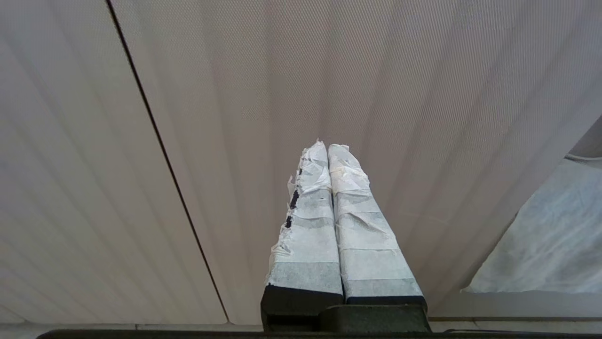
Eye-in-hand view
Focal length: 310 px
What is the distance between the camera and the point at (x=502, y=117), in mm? 613
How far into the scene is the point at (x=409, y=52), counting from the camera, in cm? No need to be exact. 52
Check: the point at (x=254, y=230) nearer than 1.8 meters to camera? Yes
